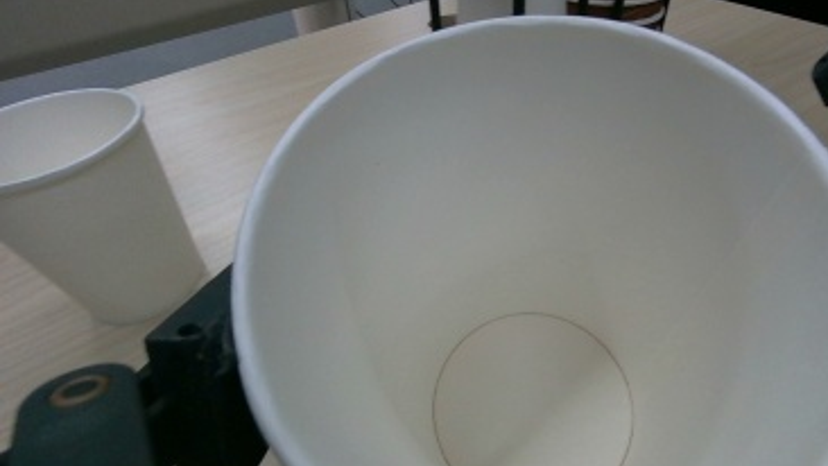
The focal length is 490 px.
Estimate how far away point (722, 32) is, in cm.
46.6
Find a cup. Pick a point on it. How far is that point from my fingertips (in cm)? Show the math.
Where the fingertips would meet: pixel (524, 247), depth ≈ 11.2 cm
Cup: pixel (91, 218), depth ≈ 18.8 cm
Forward = object depth - fingertip depth = 18.8 - 11.2 = 7.6 cm
Right of the fingertips ≈ -16.0 cm
Down from the fingertips ≈ -0.7 cm
Distance = √(forward² + right² + down²) = √(7.6² + (-16.0)² + (-0.7)²) = 17.7 cm
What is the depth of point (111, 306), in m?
0.220
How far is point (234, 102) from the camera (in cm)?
39.8
